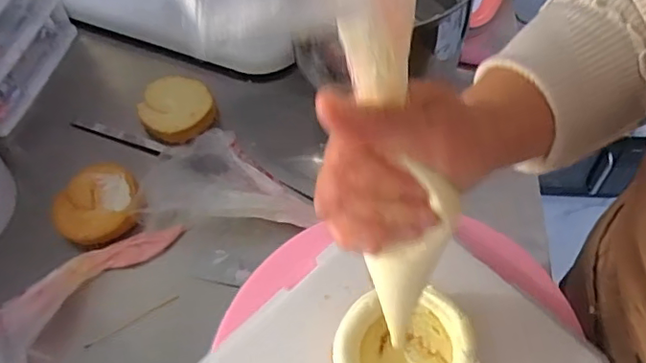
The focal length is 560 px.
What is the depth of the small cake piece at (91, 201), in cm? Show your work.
Opposite edges: (52, 206), (142, 206)
Physical size ≈ 9.9 cm
Size in the image = 142 − 52 = 90 px
Distance = focal length × physical size / size in the image = 560 × 9.9 / 90 = 61.6 cm
